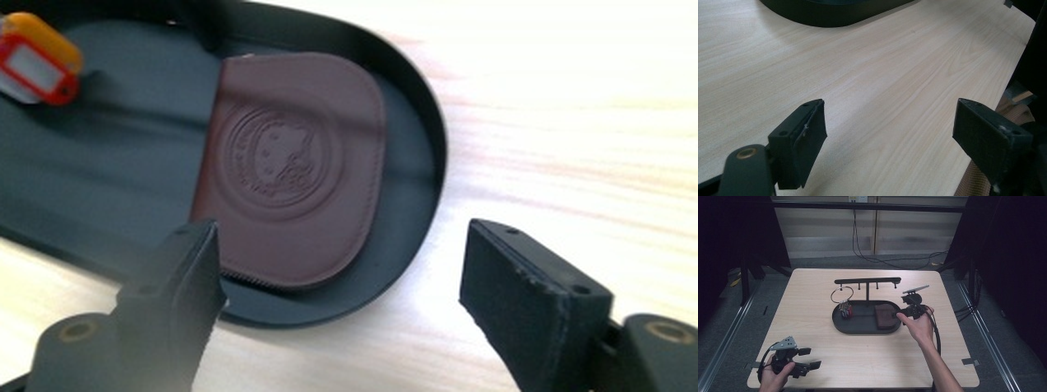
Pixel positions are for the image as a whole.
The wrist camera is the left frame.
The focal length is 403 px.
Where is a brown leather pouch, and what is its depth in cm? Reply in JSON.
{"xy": [294, 166], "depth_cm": 19.9}
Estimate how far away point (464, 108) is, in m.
0.206
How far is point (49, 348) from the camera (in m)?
0.062
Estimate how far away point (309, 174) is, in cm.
19.8
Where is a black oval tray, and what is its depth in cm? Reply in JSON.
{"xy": [414, 118], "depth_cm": 20.5}
